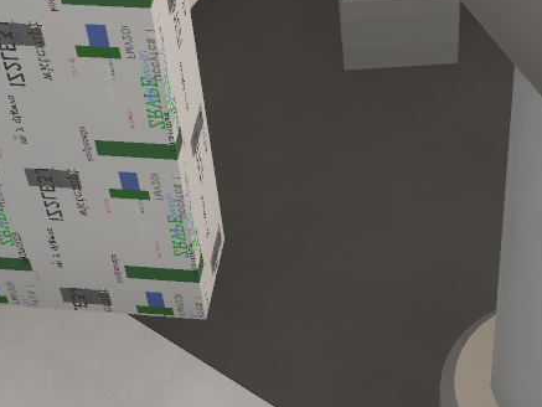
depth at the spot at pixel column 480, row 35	21 in
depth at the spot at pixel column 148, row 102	15 in
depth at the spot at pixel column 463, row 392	15 in
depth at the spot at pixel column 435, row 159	19 in
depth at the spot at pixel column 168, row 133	15 in
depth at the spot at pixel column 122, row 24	14 in
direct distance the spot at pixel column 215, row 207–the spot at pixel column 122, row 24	4 in
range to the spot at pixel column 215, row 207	18 in
